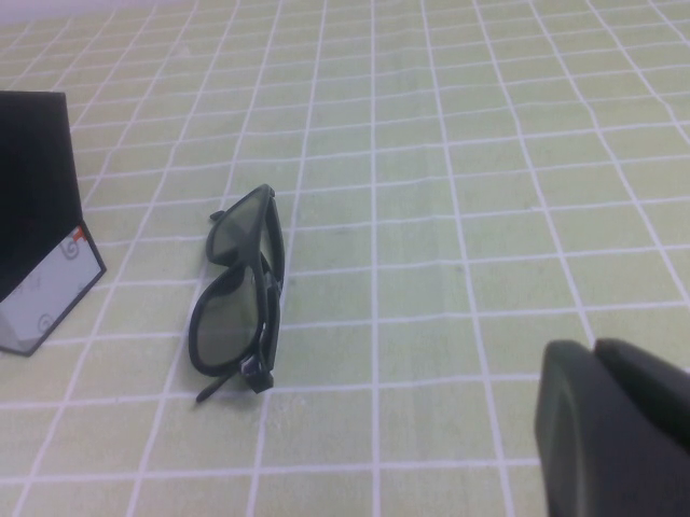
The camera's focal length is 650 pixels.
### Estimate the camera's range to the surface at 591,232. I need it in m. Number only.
0.345

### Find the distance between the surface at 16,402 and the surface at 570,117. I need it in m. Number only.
0.362

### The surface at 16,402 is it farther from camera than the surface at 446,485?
yes

